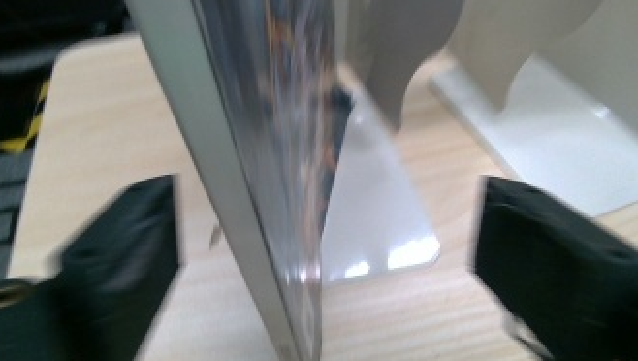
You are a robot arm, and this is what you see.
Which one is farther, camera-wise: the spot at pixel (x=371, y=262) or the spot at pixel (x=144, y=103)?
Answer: spot at pixel (x=144, y=103)
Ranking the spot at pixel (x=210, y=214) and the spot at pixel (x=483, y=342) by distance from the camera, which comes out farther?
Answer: spot at pixel (x=210, y=214)
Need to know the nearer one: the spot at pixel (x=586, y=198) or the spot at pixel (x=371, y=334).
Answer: spot at pixel (x=371, y=334)
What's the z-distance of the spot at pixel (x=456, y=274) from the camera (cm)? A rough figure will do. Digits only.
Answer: 21
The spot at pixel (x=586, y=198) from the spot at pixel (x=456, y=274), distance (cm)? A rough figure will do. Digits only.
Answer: 9
